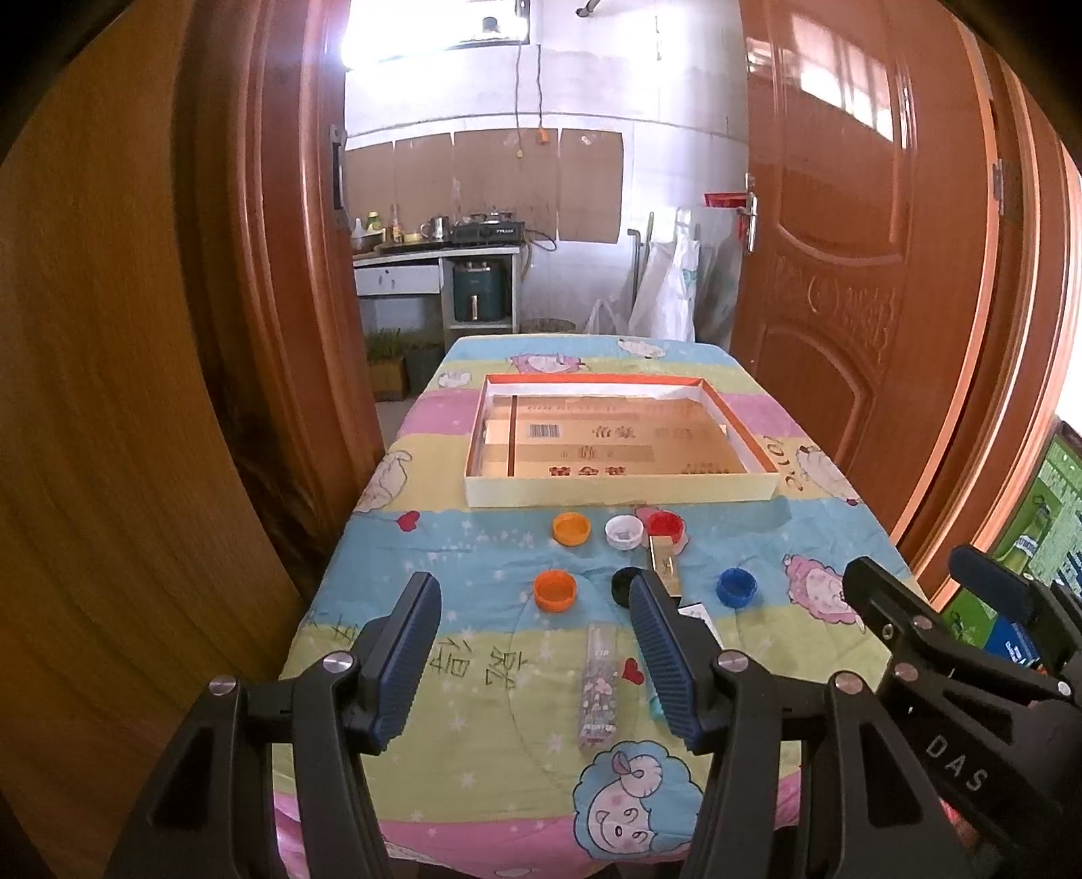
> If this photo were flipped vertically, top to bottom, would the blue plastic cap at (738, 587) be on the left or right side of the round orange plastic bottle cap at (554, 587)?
Right.
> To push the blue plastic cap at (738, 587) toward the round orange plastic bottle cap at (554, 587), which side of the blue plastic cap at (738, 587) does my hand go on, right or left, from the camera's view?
Right.
